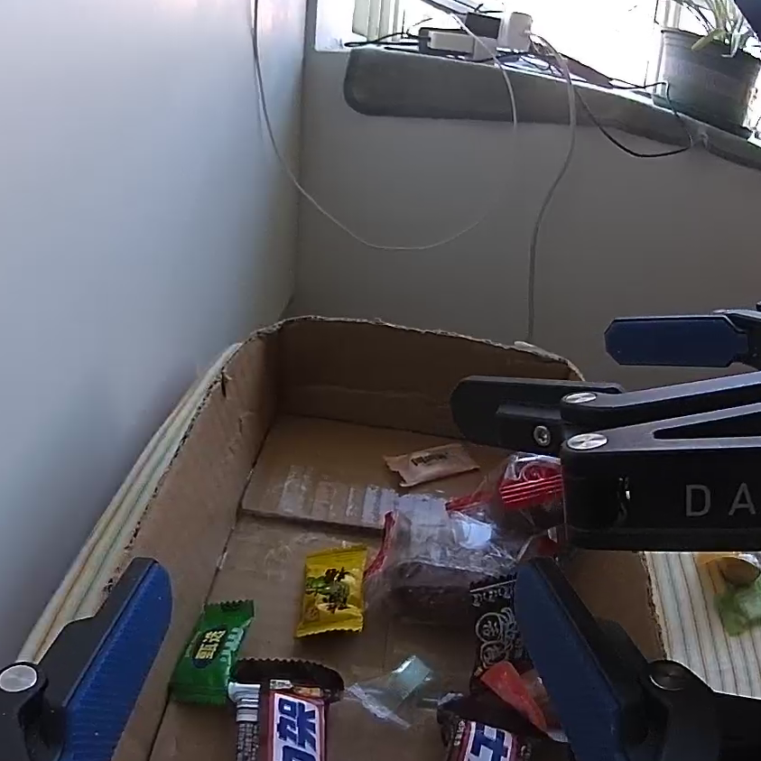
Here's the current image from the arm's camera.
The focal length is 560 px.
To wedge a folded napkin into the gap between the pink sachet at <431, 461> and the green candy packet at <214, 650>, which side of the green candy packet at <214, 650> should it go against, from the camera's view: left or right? right
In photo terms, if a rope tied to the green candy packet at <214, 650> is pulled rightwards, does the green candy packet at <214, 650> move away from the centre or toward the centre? toward the centre
